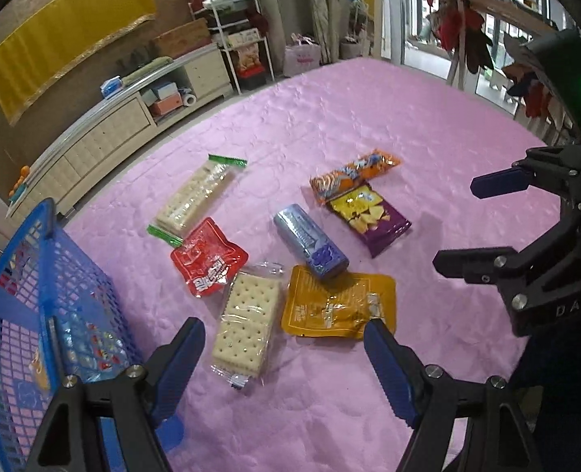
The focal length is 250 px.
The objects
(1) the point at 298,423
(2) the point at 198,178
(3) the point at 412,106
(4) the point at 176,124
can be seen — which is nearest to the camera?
(1) the point at 298,423

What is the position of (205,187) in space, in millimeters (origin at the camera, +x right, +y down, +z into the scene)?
(-97, -56, 271)

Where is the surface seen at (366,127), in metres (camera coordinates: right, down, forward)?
(0.108, -0.154, 0.318)

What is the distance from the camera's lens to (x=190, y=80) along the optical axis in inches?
47.58

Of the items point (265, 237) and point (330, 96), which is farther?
point (330, 96)

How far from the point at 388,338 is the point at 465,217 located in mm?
201

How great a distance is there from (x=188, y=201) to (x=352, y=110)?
11.09 inches

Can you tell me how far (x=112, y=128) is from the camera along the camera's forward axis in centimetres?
103.6

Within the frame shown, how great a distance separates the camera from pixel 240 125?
14.46 inches

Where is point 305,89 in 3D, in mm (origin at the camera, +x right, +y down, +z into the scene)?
(31, -285, 421)

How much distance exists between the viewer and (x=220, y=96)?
147.9cm

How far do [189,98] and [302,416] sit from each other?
1637mm

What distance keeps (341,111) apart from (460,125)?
204 mm

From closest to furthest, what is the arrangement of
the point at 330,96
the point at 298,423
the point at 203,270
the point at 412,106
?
the point at 298,423, the point at 203,270, the point at 412,106, the point at 330,96

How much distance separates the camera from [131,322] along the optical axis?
7.75 inches

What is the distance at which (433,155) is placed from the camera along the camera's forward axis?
10.71 inches

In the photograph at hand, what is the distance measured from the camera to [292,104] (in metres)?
0.385

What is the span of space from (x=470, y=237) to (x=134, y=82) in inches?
62.06

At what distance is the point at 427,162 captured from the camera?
0.872 ft

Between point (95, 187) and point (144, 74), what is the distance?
28.74 inches

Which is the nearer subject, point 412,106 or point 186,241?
point 186,241

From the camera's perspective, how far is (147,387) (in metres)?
0.058

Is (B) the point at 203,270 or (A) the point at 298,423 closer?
(A) the point at 298,423
